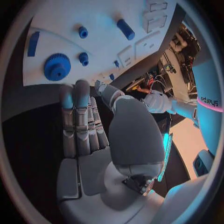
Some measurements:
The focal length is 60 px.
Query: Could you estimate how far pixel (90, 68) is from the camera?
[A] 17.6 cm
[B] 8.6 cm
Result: [A]
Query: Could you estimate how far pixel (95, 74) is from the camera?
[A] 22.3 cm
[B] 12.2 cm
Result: [A]
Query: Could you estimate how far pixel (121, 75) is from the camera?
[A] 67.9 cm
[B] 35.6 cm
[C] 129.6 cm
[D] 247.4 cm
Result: [B]
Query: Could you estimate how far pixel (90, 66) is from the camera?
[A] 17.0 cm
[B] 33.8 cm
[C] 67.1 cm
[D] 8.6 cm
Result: [A]
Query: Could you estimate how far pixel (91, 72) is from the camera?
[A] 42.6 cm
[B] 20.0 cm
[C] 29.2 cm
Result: [B]
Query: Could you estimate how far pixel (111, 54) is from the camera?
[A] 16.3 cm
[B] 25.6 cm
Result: [A]
